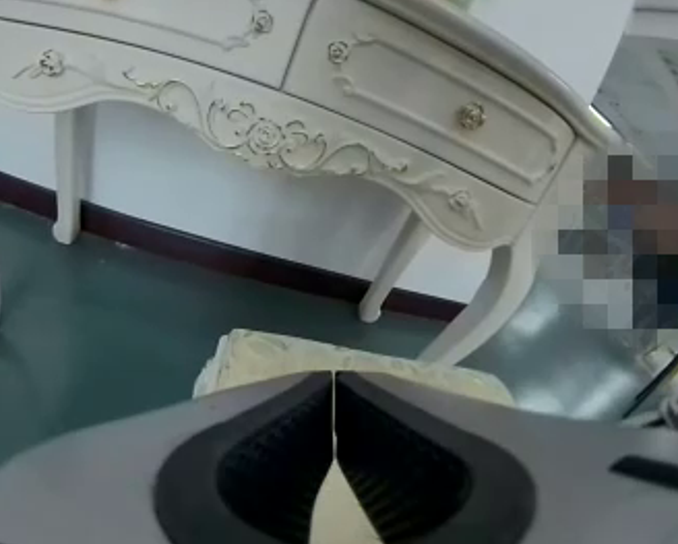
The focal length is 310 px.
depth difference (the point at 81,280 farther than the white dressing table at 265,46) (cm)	41
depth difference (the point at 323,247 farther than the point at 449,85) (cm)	65
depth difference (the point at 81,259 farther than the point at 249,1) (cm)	48
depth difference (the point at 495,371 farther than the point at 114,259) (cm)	45
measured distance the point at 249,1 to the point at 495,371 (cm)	141
